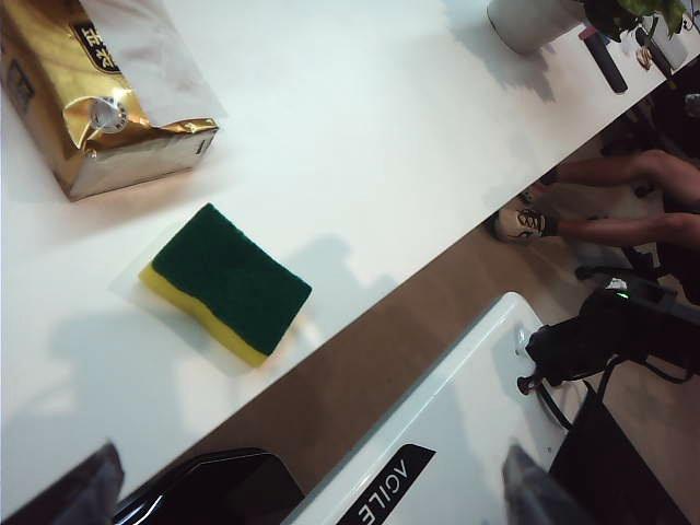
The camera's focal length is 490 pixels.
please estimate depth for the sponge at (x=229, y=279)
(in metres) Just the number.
0.350

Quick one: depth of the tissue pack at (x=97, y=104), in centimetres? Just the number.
30.5

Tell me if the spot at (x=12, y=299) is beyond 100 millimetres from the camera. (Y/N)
Y

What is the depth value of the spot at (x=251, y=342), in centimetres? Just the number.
33.8

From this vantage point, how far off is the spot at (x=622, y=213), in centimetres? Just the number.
296.3

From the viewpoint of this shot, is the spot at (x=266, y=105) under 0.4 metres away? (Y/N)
N

